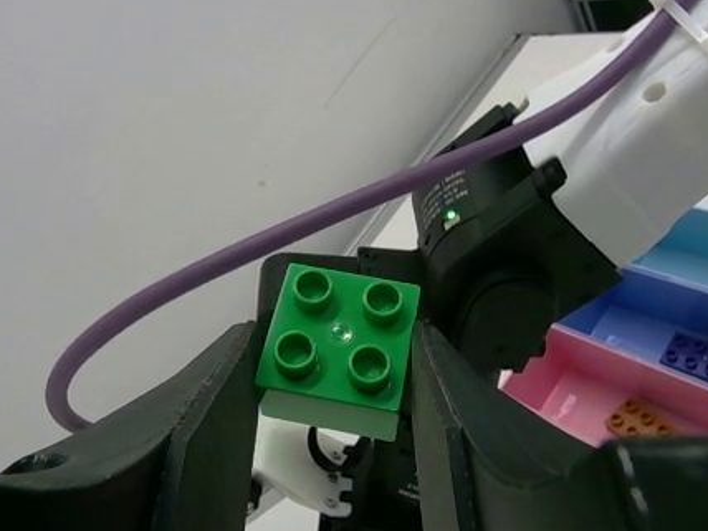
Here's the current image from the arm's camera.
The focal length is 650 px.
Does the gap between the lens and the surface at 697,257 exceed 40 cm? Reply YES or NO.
YES.

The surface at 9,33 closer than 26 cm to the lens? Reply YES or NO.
NO.

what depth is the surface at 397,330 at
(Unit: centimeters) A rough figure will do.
14 cm.

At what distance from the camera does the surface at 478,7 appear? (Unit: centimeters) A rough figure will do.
97 cm.

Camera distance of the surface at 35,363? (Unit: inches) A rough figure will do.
27 in.

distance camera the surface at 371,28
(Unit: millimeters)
856 mm.

